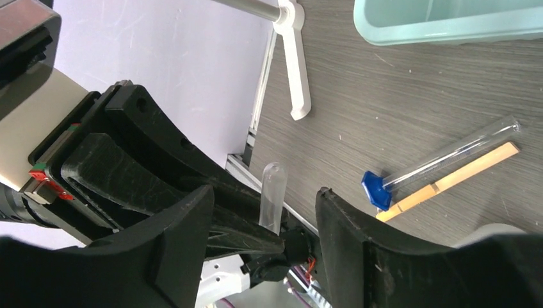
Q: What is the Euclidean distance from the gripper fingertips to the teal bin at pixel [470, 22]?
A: 7.0in
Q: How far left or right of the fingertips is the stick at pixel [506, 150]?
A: 9.5in right
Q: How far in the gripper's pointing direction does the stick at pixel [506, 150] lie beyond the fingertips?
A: 3.9in
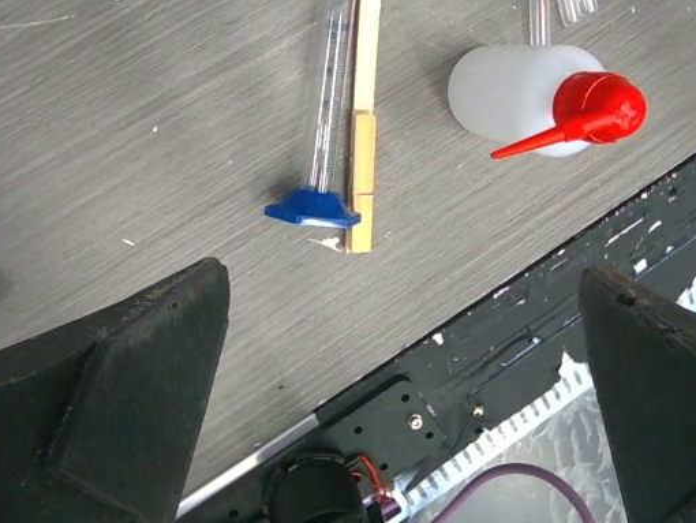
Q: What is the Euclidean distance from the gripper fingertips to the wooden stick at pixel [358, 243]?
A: 9.0in
